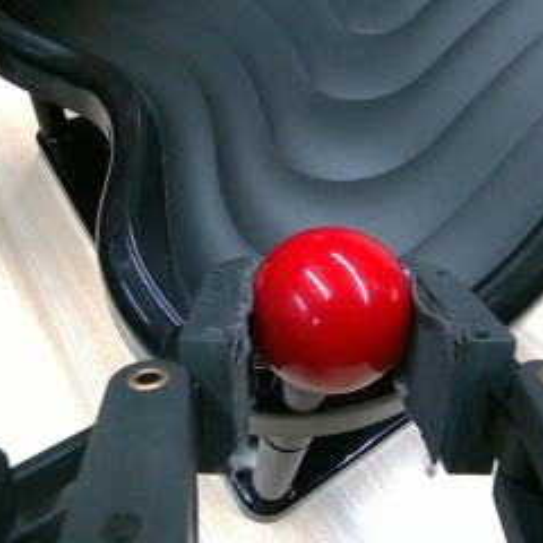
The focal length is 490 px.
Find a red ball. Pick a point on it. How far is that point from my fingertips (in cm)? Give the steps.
Where the fingertips would meet: at (320, 309), depth ~ 11.2 cm
Red ball: at (331, 281), depth ~ 8.8 cm
Ahead = object depth - fingertip depth = 8.8 - 11.2 = -2.4 cm
Right of the fingertips ~ 0.0 cm
Down from the fingertips ~ -0.7 cm
Straight-line distance = sqrt(ahead**2 + right**2 + down**2) = sqrt((-2.4)**2 + 0.0**2 + (-0.7)**2) = 2.5 cm
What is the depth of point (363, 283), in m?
0.09
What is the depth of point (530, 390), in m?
0.07
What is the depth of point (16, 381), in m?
0.23
